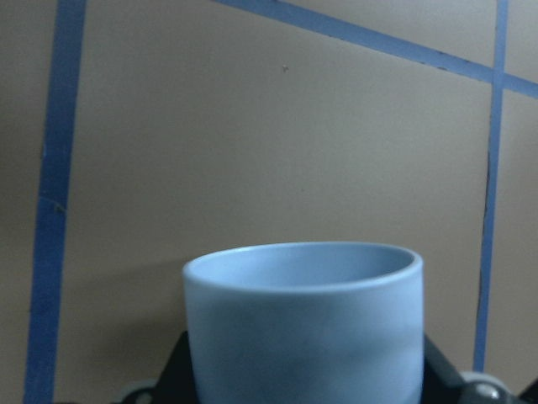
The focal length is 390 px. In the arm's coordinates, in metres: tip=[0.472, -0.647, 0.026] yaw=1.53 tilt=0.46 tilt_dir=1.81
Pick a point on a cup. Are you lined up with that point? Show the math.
Cup: pixel (296, 323)
Spot straight below the gripper: (274, 328)
Gap right in the picture ≈ -0.029 m (measured parallel to the ground, though from here the point appears right of the landing spot)
Gap up in the picture ≈ 0.026 m
Picture right, in the arm's axes = (cos(yaw), sin(yaw)) = (cos(1.53), sin(1.53)) = (0.041, 0.999)
Picture up, in the arm's axes = (-sin(yaw), cos(yaw)) = (-0.999, 0.041)
Move = gap right * picture right + gap up * picture up = -0.029 * (0.041, 0.999) + 0.026 * (-0.999, 0.041) = (-0.027, -0.028) m
Goal = tip + move = (0.472, -0.647) + (-0.027, -0.028) = (0.445, -0.675) m
Length of the move = sqrt((-0.027)^2 + (-0.028)^2) = 0.039 m
Lined up (within 0.02 m)? 0.039 >= 0.02, so no
